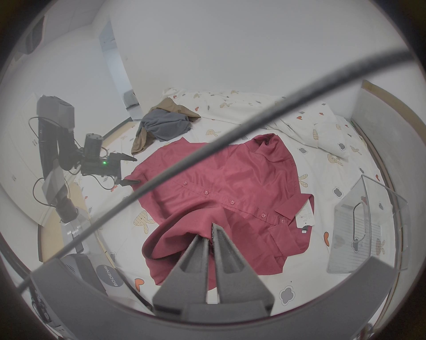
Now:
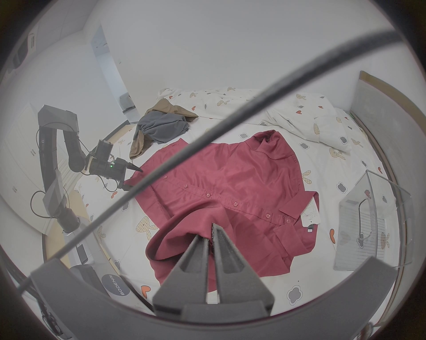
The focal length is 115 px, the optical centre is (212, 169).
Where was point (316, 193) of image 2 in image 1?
[311, 196]
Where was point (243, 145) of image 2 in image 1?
[242, 147]
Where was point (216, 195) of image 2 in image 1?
[214, 193]
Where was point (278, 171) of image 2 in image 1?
[275, 173]
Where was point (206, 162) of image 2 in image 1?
[206, 161]
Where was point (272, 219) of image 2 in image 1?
[267, 219]
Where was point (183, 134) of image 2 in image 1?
[185, 133]
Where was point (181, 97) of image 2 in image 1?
[185, 98]
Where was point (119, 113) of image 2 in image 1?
[122, 110]
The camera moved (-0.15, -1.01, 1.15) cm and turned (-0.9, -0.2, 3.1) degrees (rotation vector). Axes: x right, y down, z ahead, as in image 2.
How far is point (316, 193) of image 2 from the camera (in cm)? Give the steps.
Match in image 1: (311, 196)
Lens distortion: too large to triangulate
Depth by eye ≈ 24.7 cm
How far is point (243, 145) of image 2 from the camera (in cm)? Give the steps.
Match in image 1: (242, 147)
Lens distortion: small
With the camera's turn undone = (242, 147) rotated by (0.9, 0.2, -3.1) degrees = (241, 143)
Disparity in x = 241 − 243 = -2 px, too small to triangulate
Depth by eye ≈ 41.7 cm
